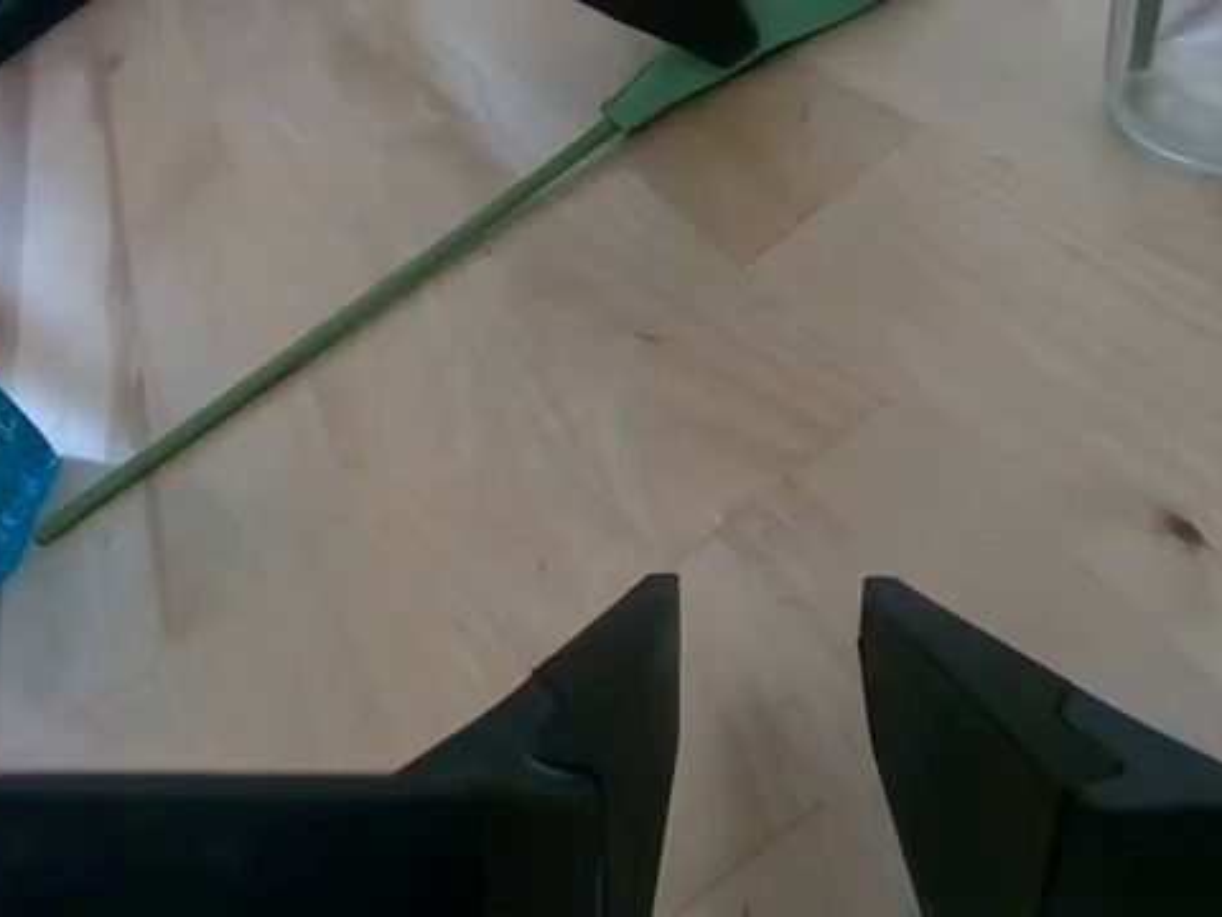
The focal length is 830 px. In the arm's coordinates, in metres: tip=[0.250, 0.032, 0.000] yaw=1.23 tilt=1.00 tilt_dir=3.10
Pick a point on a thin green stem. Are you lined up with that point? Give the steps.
Thin green stem: pixel (385, 294)
Where the gripper would land if lowered vertically: (807, 639)
Gap right in the image ≈ -0.101 m
Gap up in the image ≈ 0.105 m
Image right, in the arm's axes = (cos(yaw), sin(yaw)) = (cos(1.23), sin(1.23)) = (0.334, 0.942)
Image up, in the arm's axes = (-sin(yaw), cos(yaw)) = (-0.942, 0.334)
Move = gap right × image right + gap up × image up = -0.101 × (0.334, 0.942) + 0.105 × (-0.942, 0.334) = (-0.133, -0.060) m
Target = tip + move = (0.250, 0.032) + (-0.133, -0.060) = (0.117, -0.028) m
Length of the move = √((-0.133)² + (-0.060)²) = 0.146 m
Lined up (within 0.02 m)? 0.146 ≥ 0.02, so no
